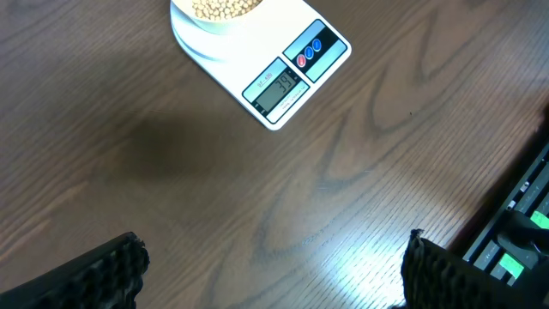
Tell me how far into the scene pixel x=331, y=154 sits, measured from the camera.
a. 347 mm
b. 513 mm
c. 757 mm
a. 347 mm
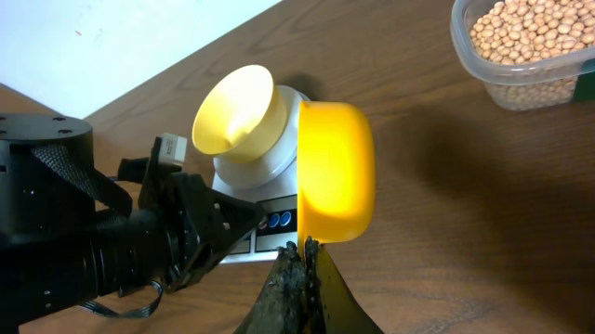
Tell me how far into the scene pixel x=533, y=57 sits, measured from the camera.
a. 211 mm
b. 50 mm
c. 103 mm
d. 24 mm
a. 211 mm
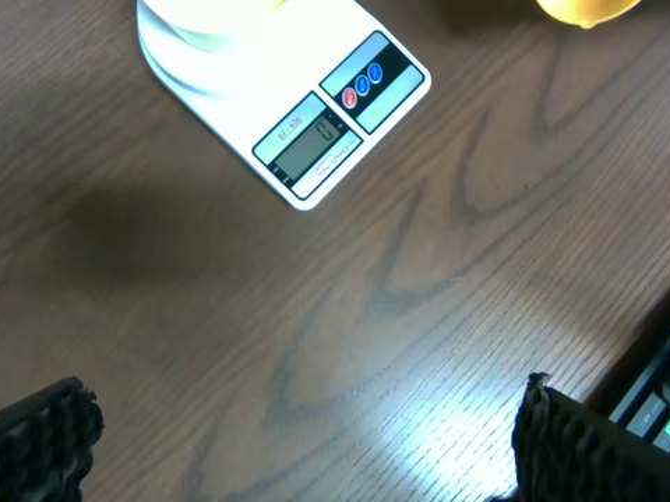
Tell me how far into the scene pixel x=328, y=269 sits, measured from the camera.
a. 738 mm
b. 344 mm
b. 344 mm
